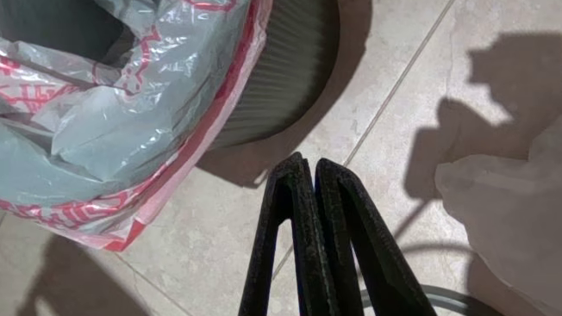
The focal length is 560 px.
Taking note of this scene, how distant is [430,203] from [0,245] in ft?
1.603

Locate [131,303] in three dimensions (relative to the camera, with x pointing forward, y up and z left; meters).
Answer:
(0.584, -0.156, 0.160)

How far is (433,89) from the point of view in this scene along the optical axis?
1.547 feet

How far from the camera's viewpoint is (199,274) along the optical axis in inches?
21.90

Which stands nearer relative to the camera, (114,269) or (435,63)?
(435,63)

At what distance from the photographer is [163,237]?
1.868 feet

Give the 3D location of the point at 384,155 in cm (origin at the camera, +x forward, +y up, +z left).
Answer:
(48.8, 0.2, -9.0)

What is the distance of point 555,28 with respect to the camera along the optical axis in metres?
0.441

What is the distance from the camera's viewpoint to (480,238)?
418 millimetres

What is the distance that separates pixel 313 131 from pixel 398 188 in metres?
0.092

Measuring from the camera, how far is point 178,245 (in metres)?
0.563

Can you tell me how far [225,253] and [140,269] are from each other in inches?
3.96

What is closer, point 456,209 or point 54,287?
point 456,209

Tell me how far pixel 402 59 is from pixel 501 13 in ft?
0.274

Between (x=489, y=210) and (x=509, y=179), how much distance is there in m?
0.028

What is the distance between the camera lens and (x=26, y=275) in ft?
2.062

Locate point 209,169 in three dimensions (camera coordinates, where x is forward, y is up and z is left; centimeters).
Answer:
(55.0, -1.2, 7.0)

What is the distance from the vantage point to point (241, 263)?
0.544 metres

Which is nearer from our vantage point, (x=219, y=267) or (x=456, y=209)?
(x=456, y=209)

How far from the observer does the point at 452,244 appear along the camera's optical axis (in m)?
0.472

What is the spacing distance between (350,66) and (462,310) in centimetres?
23.2
